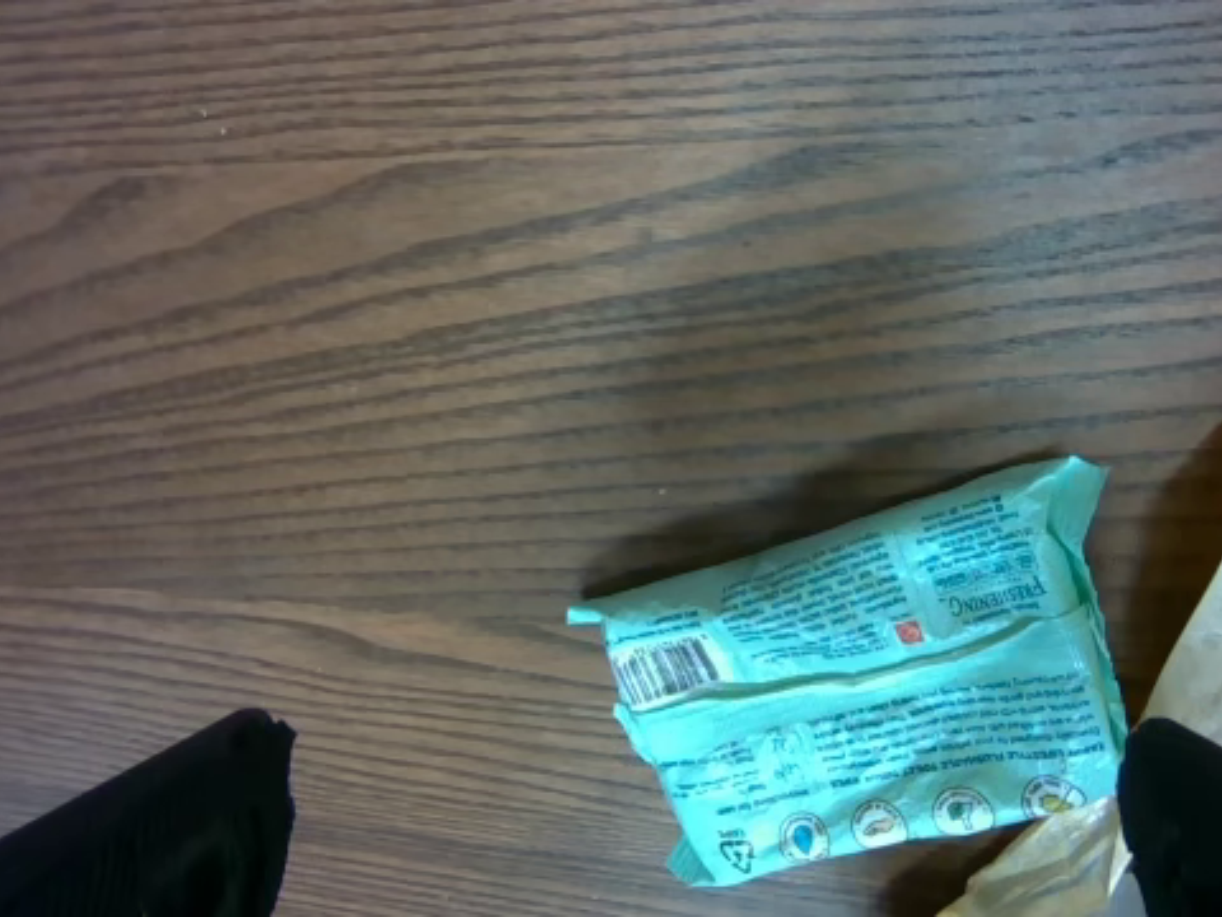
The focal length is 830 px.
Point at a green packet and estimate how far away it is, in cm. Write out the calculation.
Location: (871, 704)
Endpoints: (650, 761), (1101, 618)
Size in the image = sqrt((1101 - 650)^2 + (761 - 618)^2) = 473 px
Real size ≈ 10.8 cm
Distance from the camera = focal length * real size / size in the image = 830 * 10.8 / 473 = 19.0 cm
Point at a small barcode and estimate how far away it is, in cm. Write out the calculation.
Location: (663, 671)
Endpoints: (620, 684), (710, 654)
Size in the image = sqrt((710 - 620)^2 + (684 - 654)^2) = 95 px
Real size ≈ 2.3 cm
Distance from the camera = focal length * real size / size in the image = 830 * 2.3 / 95 = 20.1 cm
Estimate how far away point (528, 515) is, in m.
0.216
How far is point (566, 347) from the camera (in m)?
0.203
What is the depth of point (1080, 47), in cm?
16.6
